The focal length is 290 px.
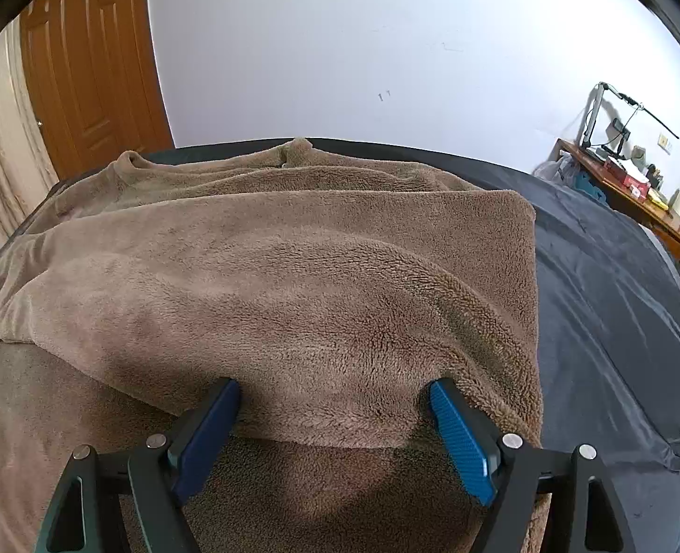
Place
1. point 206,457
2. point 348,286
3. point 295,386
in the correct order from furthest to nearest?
1. point 348,286
2. point 295,386
3. point 206,457

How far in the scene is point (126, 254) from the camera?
15.1 centimetres

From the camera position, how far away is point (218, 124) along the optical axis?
1274mm

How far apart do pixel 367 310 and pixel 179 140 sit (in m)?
1.748

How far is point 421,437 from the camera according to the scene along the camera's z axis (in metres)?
0.094

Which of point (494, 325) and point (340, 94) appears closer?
point (494, 325)

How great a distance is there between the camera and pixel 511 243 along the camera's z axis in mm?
150

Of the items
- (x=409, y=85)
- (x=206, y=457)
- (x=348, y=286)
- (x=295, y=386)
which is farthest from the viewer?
(x=409, y=85)

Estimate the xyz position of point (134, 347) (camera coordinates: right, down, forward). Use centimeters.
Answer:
(-9.4, 3.1, 10.5)

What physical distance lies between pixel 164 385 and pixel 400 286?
0.112m

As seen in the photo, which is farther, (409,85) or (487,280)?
(409,85)

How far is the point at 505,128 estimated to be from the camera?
1.099 metres

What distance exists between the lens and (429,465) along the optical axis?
0.287ft

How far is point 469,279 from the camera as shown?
0.137 meters

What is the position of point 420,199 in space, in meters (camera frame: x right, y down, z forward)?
(0.051, -0.050, 0.177)

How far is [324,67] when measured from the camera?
103.4 centimetres

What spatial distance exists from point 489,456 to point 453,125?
4.632ft

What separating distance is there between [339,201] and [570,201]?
11.11 inches

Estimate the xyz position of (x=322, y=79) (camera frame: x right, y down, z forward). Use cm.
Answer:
(-7.1, -88.4, 107.7)

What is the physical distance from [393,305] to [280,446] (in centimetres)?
7.4

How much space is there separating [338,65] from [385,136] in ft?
1.336

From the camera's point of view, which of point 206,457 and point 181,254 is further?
point 181,254

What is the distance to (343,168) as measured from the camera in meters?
0.222
